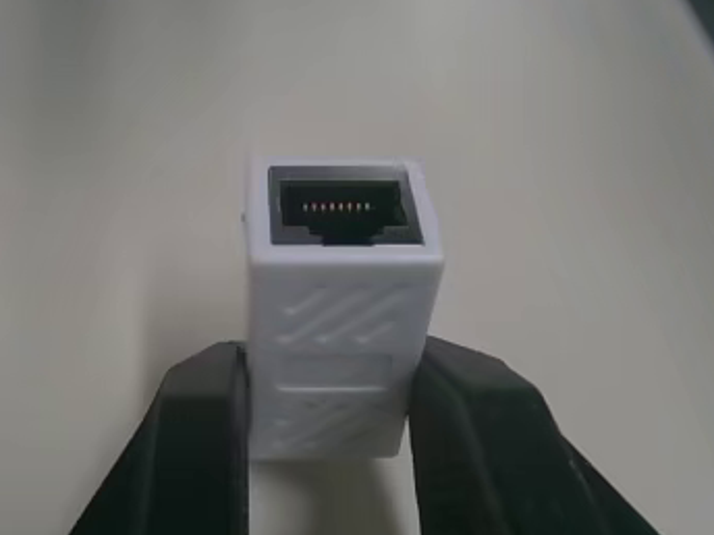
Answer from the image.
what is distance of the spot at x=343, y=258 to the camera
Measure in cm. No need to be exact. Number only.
8
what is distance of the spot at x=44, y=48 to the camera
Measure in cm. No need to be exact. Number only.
16
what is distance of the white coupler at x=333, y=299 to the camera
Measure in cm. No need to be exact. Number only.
9
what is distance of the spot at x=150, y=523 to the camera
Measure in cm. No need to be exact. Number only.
6
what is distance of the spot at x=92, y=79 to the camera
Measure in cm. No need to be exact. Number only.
16
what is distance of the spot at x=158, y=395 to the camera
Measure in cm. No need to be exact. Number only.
8
